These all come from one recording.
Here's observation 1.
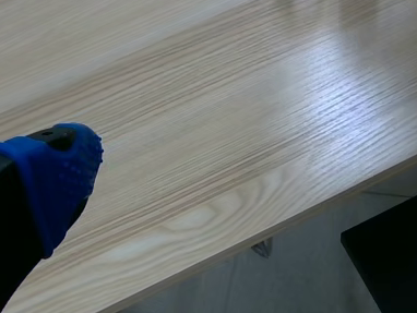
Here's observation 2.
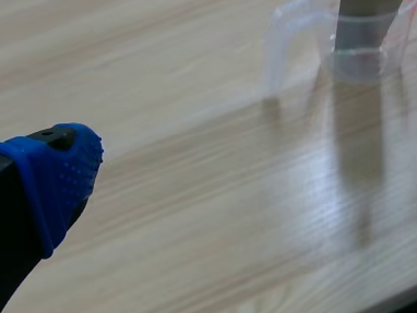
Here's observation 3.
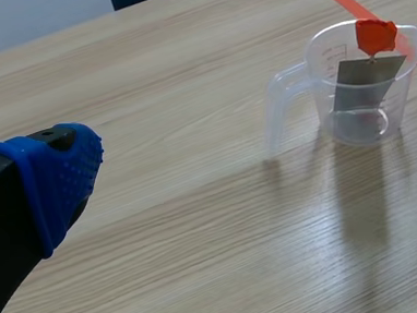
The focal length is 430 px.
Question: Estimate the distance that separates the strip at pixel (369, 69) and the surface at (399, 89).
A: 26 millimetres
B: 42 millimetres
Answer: B: 42 millimetres

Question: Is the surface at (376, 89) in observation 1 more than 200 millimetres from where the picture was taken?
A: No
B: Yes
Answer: B: Yes

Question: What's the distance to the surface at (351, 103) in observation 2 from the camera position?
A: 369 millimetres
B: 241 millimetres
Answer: A: 369 millimetres

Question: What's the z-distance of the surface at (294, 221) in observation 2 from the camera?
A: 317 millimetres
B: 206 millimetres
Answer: A: 317 millimetres

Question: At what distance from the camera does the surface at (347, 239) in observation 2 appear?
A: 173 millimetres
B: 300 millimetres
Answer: B: 300 millimetres

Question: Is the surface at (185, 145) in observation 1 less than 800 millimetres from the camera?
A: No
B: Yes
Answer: B: Yes

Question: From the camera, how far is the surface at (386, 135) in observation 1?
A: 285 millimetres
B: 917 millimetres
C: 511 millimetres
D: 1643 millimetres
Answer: A: 285 millimetres

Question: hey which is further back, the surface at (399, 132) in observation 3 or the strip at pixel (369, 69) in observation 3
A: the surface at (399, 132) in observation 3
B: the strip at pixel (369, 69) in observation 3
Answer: A: the surface at (399, 132) in observation 3

